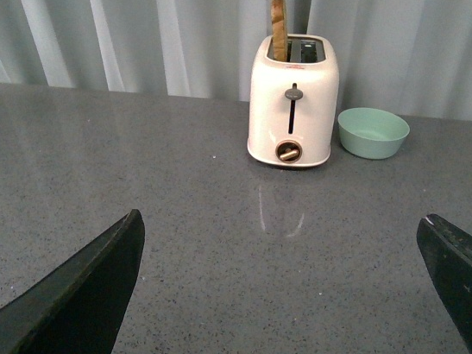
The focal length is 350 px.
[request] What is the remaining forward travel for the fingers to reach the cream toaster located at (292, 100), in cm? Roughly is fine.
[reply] About 36 centimetres
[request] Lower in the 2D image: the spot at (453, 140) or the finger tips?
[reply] The finger tips
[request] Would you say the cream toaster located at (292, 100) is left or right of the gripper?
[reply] Right
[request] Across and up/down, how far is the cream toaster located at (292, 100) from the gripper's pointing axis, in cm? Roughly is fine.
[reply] 5 centimetres right, 10 centimetres down
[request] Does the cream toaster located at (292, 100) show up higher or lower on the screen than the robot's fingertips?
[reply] Higher
